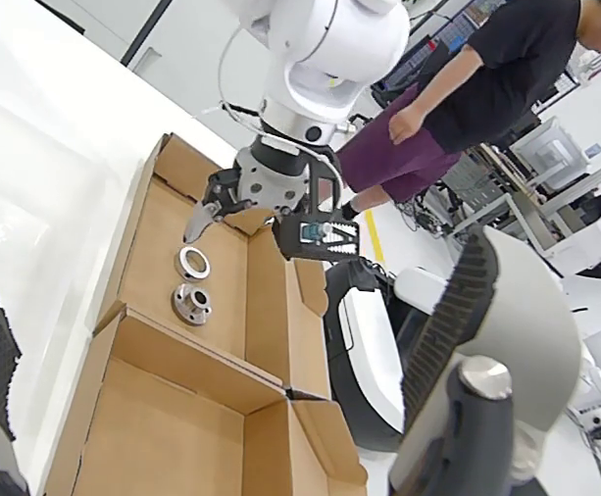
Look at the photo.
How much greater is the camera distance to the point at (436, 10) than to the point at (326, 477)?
~412.2 centimetres
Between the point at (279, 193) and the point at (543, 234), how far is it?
~428.4 centimetres
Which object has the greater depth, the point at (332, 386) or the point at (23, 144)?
The point at (332, 386)
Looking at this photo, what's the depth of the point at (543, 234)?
~423.2 centimetres
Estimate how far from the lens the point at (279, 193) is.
~47.2 centimetres
